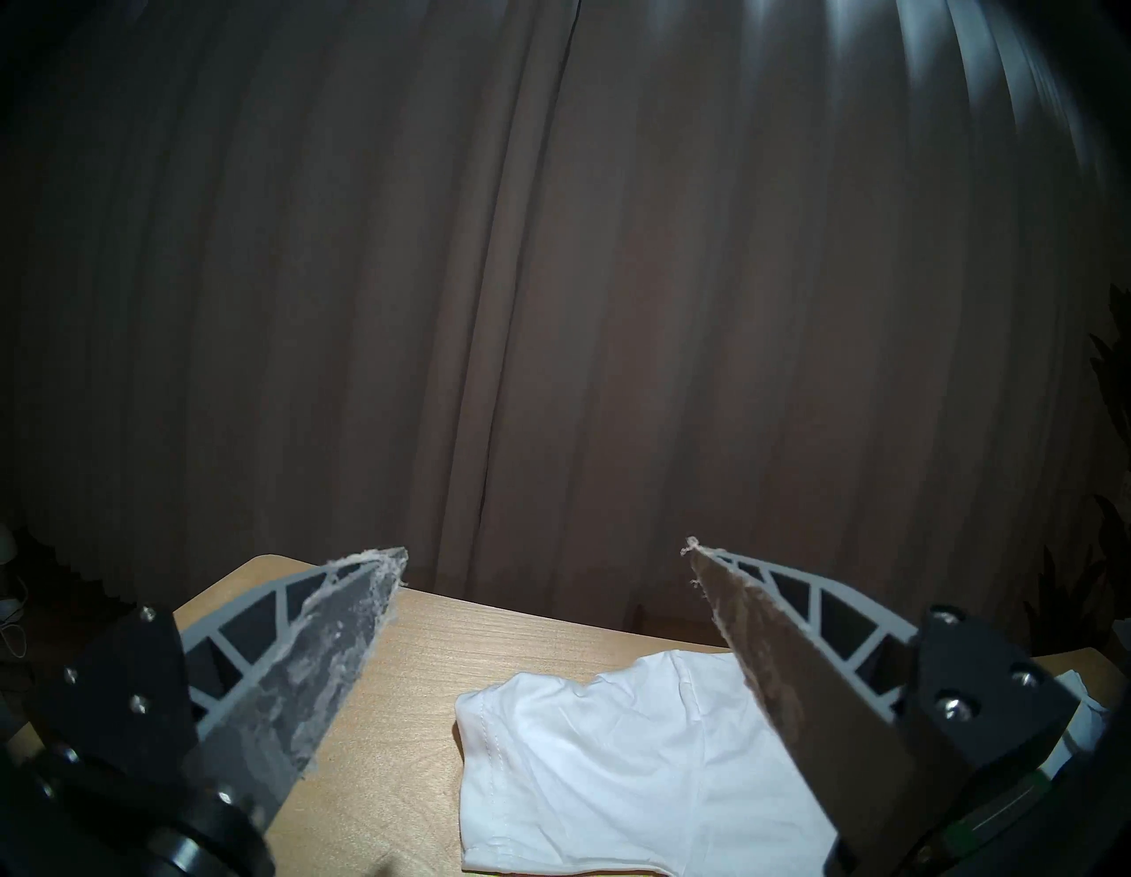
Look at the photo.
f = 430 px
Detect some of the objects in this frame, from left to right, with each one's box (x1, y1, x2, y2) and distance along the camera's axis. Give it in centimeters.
gray curtain: [0, 0, 1127, 626], 91.1 cm
white folded cloth: [456, 651, 835, 877], 25.3 cm

